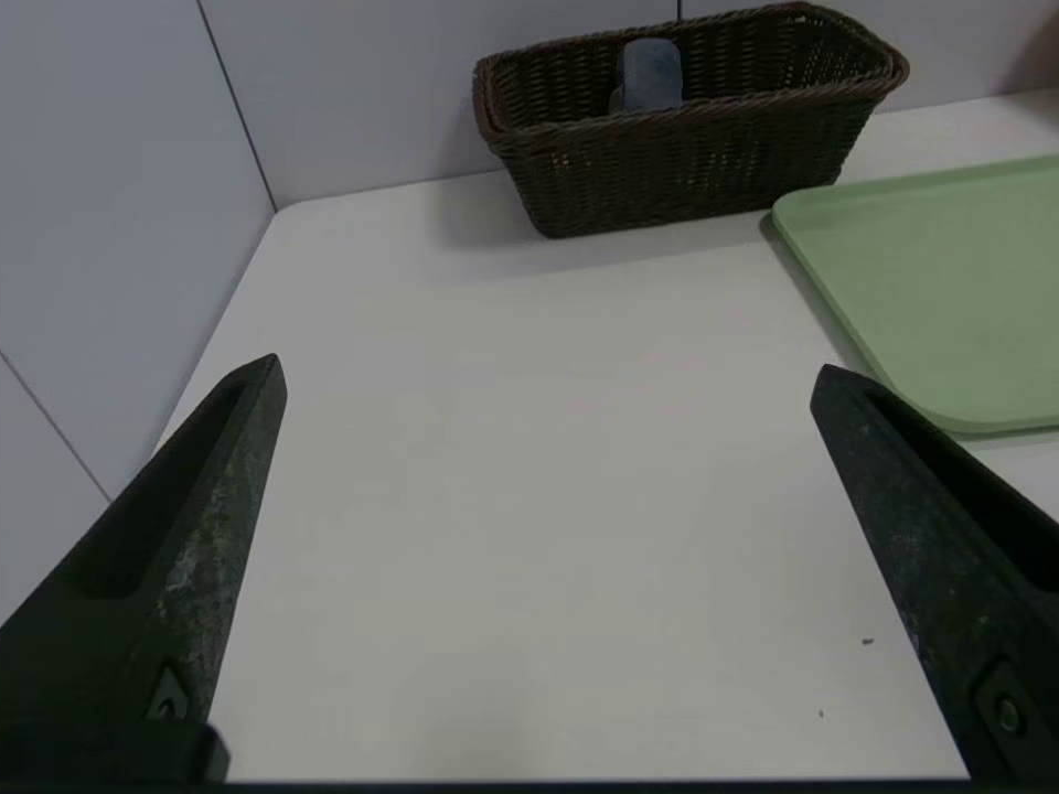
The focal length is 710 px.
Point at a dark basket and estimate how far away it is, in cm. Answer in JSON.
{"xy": [703, 172], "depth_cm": 51.1}
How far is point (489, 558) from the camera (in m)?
0.334
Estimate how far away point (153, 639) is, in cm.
7.2
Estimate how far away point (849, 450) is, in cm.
11.0
